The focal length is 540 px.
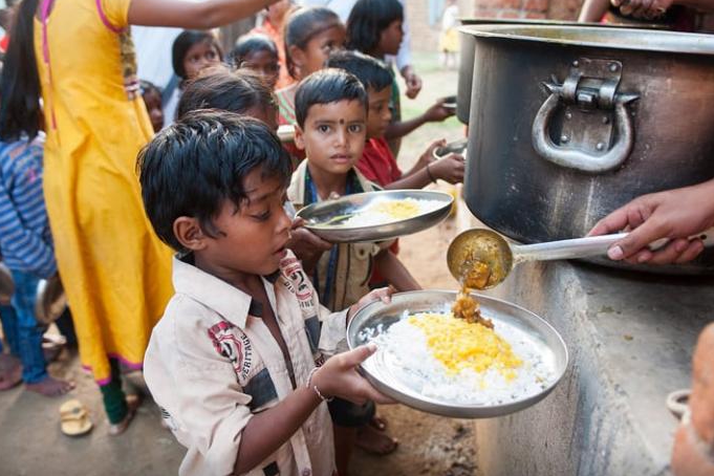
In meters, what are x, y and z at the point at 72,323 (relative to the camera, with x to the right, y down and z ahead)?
(-1.96, 0.59, 3.72)

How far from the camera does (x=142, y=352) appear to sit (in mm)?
2866

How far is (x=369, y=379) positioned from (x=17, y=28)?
2432mm

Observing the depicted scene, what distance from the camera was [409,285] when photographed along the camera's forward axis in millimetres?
2405

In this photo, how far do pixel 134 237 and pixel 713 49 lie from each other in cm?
246

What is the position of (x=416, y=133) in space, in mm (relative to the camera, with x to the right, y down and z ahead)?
(1090, -1910, 9931)

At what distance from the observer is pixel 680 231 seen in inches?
48.2

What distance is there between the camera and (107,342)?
293cm

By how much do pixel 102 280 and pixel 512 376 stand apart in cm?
231

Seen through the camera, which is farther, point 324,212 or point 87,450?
point 87,450

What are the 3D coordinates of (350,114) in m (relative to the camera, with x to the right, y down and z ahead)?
(-0.03, -0.52, 2.27)

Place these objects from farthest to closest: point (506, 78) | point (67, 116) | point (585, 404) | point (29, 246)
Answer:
point (29, 246)
point (67, 116)
point (506, 78)
point (585, 404)

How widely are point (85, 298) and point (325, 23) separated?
2082mm

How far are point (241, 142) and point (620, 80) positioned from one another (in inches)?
36.0

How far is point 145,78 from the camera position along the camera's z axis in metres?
4.11

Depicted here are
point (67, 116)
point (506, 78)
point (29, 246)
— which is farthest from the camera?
point (29, 246)

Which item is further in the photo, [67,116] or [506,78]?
[67,116]

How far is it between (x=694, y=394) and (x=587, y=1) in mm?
3322

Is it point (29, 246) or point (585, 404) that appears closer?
point (585, 404)

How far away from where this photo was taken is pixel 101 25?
242cm

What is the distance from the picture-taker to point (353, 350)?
46.3 inches

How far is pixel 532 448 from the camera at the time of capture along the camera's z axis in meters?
1.68

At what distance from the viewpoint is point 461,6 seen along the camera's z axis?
23249mm
